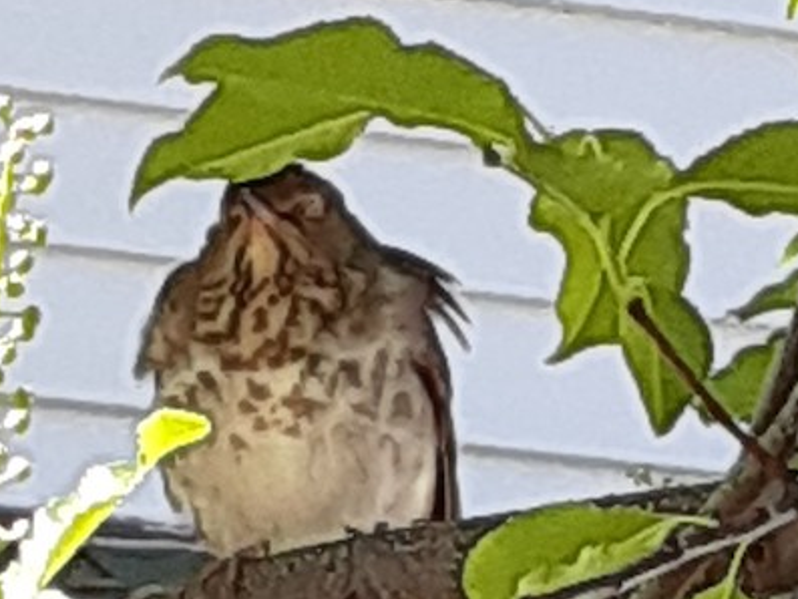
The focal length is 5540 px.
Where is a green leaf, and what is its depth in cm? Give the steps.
Pixel: (320, 101)
Edges: (147, 149), (499, 81)
Apparent size = sqrt((499 - 147)**2 + (149 - 81)**2) = 359 px
Actual size ~ 6.8 cm
Depth = focal length * actual size / apparent size = 5540 * 6.8 / 359 = 104.9 cm
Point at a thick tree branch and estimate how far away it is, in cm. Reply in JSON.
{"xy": [431, 561], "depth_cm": 142.8}
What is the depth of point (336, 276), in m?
2.12
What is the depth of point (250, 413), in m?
2.09
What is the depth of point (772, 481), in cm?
112.1
